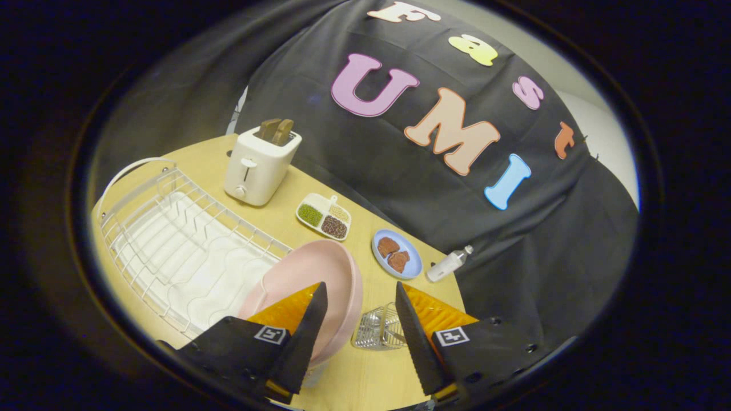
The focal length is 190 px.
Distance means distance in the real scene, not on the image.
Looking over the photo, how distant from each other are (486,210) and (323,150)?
0.784 metres

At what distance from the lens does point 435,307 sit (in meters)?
0.099

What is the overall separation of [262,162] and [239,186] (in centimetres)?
9.6

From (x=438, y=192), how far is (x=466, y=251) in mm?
337

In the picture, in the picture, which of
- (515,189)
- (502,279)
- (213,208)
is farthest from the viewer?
(502,279)

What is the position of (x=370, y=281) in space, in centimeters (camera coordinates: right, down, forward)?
(0.4, 20.1, 45.5)

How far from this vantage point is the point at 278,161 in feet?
1.156

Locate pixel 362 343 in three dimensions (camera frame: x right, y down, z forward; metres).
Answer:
(-0.011, 0.269, 0.256)

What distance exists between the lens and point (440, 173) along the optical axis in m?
0.712

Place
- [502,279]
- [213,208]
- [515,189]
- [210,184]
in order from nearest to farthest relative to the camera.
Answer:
[213,208] < [210,184] < [515,189] < [502,279]

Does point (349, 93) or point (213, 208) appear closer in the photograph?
point (213, 208)

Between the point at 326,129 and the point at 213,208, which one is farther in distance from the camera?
the point at 326,129

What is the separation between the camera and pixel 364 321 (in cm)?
30.0

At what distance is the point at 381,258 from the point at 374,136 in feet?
1.684

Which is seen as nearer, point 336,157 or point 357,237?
point 357,237

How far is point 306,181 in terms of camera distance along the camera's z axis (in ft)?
2.006

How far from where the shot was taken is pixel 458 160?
67.4cm

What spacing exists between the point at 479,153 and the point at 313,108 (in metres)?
0.711

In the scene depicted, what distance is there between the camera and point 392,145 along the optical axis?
0.681 metres

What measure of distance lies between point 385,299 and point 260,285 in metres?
0.307

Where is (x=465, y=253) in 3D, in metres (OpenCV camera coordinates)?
(0.297, 0.142, 0.514)

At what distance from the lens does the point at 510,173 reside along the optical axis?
2.145ft

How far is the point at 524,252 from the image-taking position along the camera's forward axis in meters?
0.721
